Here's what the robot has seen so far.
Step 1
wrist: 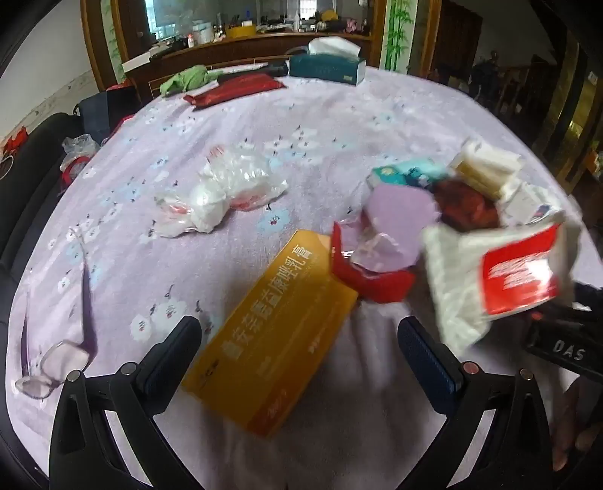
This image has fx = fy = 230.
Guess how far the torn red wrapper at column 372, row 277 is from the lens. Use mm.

approx. 106 mm

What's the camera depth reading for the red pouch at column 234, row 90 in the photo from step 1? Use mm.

approx. 309 mm

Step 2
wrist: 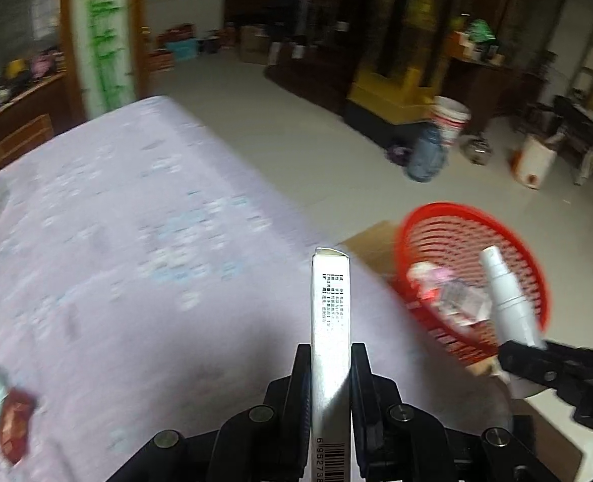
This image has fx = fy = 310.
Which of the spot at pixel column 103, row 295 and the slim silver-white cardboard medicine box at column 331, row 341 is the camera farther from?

the spot at pixel column 103, row 295

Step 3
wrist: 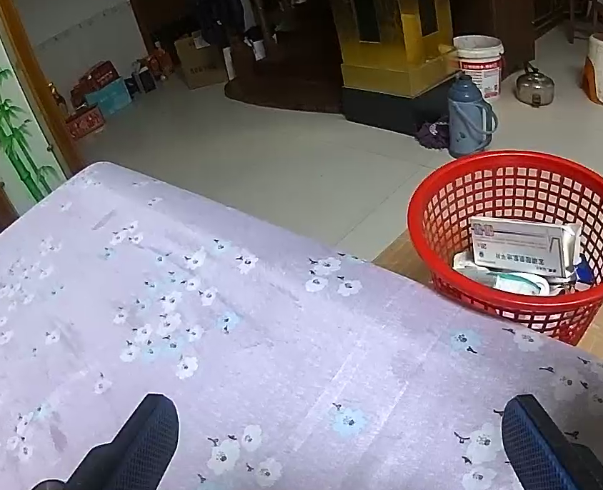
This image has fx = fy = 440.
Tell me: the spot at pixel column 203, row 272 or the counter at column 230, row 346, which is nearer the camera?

the counter at column 230, row 346

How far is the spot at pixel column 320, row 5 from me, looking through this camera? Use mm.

approx. 3003 mm

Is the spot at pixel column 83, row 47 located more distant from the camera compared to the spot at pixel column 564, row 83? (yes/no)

yes

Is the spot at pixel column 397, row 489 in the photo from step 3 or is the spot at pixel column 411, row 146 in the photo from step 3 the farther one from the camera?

the spot at pixel column 411, row 146 in the photo from step 3

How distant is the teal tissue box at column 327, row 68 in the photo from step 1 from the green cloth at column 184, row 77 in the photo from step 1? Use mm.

approx. 307 mm

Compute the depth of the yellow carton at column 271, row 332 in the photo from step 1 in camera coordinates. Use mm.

approx. 98 mm

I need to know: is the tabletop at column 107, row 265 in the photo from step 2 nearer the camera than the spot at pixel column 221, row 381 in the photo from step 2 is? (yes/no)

no

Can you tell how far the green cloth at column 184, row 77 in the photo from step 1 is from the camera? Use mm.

approx. 353 mm

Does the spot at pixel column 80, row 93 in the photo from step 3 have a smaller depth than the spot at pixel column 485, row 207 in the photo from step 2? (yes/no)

no

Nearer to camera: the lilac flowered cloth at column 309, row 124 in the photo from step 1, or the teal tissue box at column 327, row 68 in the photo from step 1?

the lilac flowered cloth

